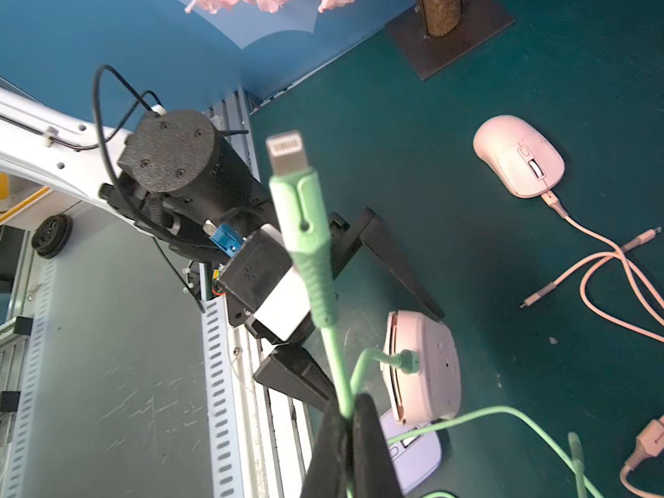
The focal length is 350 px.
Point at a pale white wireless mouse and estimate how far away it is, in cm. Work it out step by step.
Position in the image: (514, 149)
Edges: (488, 120), (549, 189)
Span in the image = sqrt((549 - 488)^2 + (189 - 120)^2) = 92 px
Real span: about 10.1 cm
Depth = focal length * real span / span in the image = 350 * 10.1 / 92 = 38.4 cm
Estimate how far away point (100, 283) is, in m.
0.63
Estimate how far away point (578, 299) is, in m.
0.34
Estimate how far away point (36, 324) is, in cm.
65.0
